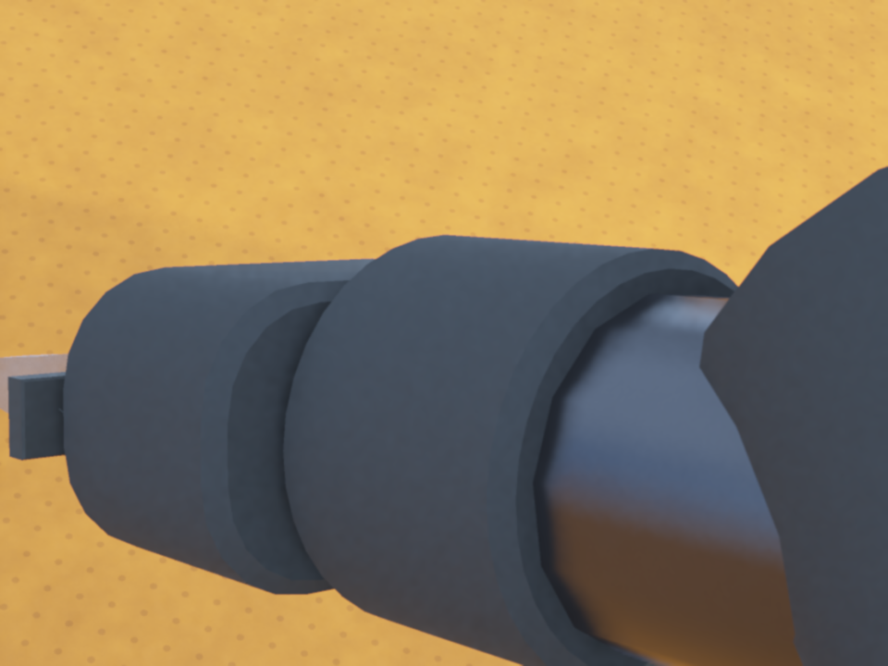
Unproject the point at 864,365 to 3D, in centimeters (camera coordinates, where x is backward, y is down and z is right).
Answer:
(-20.5, 0.4, 5.1)

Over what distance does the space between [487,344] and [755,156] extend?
1774 millimetres

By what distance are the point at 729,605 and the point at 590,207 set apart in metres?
1.656

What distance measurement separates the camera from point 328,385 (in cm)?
27.9

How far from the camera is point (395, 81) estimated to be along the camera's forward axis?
195.3 centimetres

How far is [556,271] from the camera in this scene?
263 mm

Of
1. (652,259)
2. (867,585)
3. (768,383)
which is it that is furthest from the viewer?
(652,259)

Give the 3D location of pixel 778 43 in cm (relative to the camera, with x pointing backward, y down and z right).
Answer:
(-214.6, -36.6, 42.2)

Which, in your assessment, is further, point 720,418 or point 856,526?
point 720,418

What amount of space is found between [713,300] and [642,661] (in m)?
0.060

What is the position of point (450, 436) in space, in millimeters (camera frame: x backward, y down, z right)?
(-255, 15, 1)

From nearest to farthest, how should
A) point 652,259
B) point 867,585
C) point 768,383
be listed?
point 867,585 → point 768,383 → point 652,259

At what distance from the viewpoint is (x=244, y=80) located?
190.5cm

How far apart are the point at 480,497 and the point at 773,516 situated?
49mm

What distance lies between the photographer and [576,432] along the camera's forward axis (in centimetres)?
24.6

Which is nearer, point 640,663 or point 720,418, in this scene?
point 720,418

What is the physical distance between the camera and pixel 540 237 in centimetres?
182.1

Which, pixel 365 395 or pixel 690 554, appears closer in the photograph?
pixel 690 554

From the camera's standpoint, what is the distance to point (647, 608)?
23.9 cm

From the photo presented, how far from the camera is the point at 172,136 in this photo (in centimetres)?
182.1

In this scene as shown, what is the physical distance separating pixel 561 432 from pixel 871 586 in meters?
0.062

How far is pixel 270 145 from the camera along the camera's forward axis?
184.0 cm

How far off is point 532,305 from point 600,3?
6.329ft
